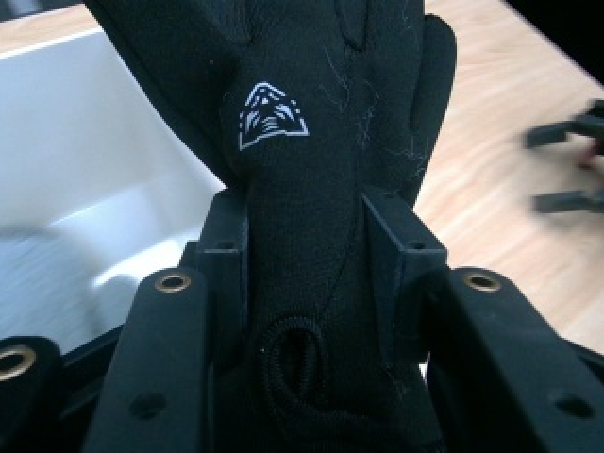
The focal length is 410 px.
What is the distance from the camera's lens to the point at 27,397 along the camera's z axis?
0.171ft

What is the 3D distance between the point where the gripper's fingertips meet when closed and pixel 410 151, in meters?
0.038

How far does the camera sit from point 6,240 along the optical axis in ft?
0.908

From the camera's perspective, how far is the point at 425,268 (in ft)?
0.272

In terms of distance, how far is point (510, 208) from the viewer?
41.8 cm

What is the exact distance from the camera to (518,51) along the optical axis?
55.0 centimetres

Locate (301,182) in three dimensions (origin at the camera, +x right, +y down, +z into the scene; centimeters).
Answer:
(0.0, -1.0, 9.5)

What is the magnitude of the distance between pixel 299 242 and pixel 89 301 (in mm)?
245

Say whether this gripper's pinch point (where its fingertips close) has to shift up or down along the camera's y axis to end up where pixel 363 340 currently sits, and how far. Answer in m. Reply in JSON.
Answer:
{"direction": "down", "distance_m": 0.029}

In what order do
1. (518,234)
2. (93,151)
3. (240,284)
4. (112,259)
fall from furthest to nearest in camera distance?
1. (518,234)
2. (112,259)
3. (93,151)
4. (240,284)

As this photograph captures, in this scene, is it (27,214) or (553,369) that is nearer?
(553,369)

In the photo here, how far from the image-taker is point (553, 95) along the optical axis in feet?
1.718

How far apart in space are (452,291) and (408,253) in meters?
0.010

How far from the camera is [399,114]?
116 millimetres

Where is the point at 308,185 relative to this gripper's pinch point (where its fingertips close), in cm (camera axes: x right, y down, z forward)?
(0.4, -0.5, -1.3)

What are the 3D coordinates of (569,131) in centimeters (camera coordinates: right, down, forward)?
(26.7, -9.6, 42.7)

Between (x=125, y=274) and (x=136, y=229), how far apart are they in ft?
0.123

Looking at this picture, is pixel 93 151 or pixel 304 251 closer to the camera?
pixel 304 251

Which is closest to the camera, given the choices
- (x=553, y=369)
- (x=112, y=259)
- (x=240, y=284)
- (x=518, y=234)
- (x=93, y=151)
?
(x=553, y=369)

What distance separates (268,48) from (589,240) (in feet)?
1.439

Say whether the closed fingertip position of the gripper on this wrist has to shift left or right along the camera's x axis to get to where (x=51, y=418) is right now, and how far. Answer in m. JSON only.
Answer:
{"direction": "left", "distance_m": 0.034}

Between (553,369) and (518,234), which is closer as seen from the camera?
(553,369)

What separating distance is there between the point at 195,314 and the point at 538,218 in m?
0.436

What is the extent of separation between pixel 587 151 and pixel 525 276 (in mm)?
185

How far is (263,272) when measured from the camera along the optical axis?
8.9cm

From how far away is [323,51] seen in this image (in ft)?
0.349

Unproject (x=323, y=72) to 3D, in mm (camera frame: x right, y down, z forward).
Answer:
(5, -39, 104)
